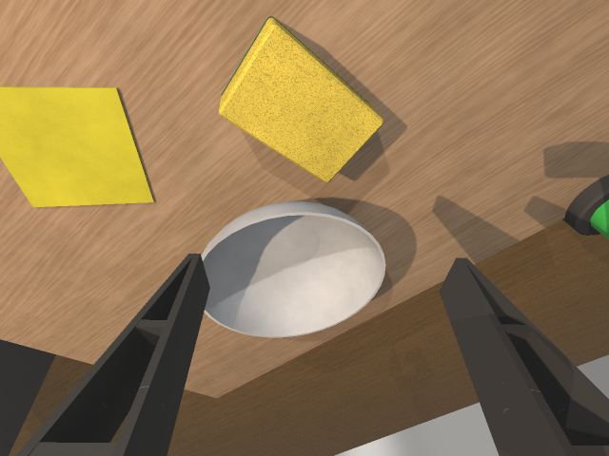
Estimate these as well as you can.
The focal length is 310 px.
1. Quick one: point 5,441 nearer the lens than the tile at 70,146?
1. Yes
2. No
2
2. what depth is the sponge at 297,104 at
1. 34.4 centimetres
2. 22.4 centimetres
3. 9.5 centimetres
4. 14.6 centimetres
2
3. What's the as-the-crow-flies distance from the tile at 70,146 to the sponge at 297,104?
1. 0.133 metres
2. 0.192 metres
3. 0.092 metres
2
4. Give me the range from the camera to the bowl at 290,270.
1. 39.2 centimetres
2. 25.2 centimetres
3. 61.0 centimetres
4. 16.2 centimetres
1
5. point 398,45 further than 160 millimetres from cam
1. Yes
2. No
1
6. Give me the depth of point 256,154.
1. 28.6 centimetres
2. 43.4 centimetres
1
